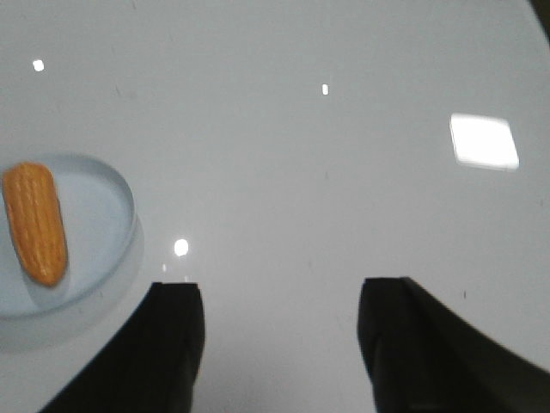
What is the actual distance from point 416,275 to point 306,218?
0.123m

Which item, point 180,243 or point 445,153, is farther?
point 445,153

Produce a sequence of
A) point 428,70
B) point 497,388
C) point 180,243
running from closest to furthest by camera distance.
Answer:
1. point 497,388
2. point 180,243
3. point 428,70

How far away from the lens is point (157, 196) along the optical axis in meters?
0.462

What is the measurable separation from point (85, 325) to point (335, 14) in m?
0.582

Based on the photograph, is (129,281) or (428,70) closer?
(129,281)

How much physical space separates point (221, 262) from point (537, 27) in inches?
25.70

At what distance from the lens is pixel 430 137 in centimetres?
54.0

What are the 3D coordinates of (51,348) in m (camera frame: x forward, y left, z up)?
(0.360, 0.186, -0.127)

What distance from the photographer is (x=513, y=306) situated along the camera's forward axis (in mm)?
401

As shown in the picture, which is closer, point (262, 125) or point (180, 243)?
point (180, 243)

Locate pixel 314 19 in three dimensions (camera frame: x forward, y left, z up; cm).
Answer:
(68.1, -6.8, 28.3)

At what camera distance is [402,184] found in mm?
488

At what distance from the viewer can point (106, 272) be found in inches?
15.79

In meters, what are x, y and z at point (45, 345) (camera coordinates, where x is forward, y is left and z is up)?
(0.360, 0.192, -0.125)

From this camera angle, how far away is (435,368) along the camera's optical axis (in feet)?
0.268

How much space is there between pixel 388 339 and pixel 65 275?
1.253 ft

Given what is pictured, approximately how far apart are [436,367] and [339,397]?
0.294m

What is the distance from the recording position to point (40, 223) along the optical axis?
1.290ft

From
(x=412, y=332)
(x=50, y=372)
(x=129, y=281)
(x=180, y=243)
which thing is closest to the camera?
(x=412, y=332)

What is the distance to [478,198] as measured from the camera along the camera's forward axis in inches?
18.89

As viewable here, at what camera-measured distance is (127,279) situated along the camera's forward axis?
401 millimetres

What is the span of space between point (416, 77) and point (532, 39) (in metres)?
0.229
